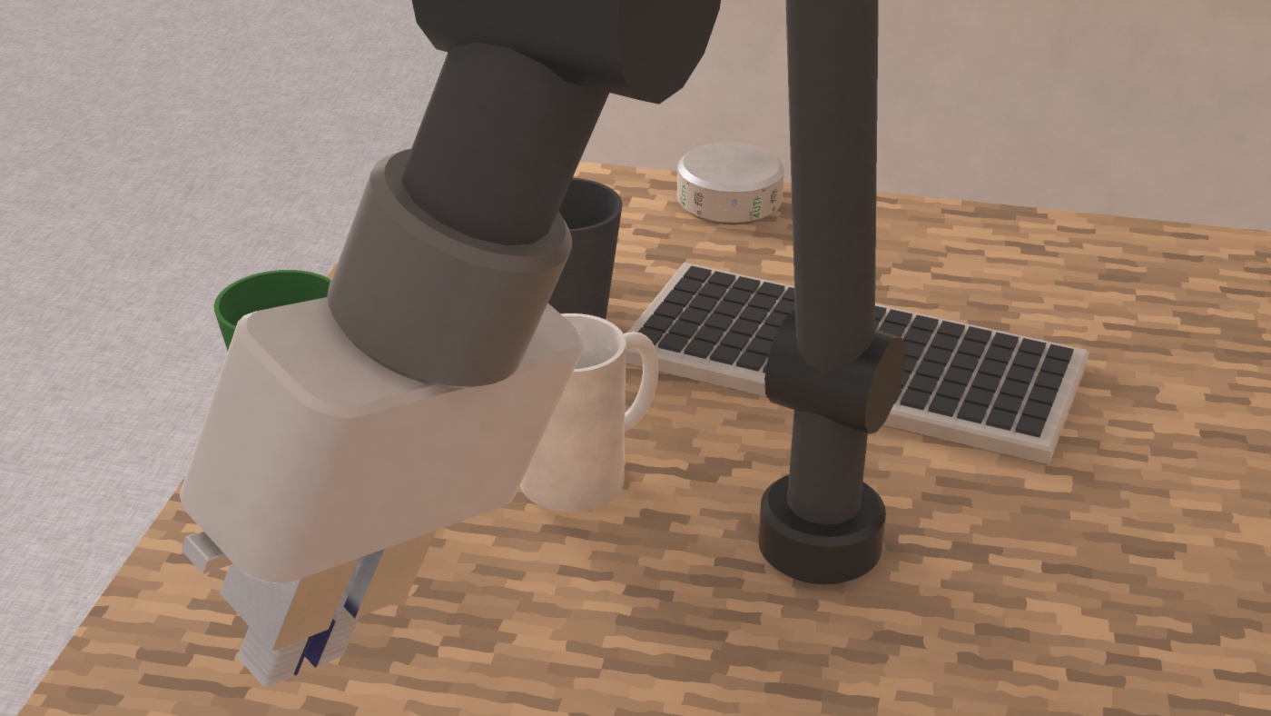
closer to camera: the can at (730, 183) or pixel (617, 209)? Tell me briefly.
Pixel (617, 209).
closer to camera: pixel (708, 273) or the mug at (591, 422)? Tell me briefly.
The mug at (591, 422).
closer to camera: pixel (399, 463) or pixel (985, 428)? Tell me briefly.
Pixel (399, 463).
closer to camera: pixel (113, 203) or pixel (82, 557)? Tell me briefly.
Pixel (82, 557).
How far back from the lens is the keyboard at (940, 372)? Tell me briefly.
Around 116.3 centimeters.
how far away is pixel (576, 269) from the camera in this shot
Answer in a sentence.
The camera is 117.0 centimeters from pixel (576, 269).
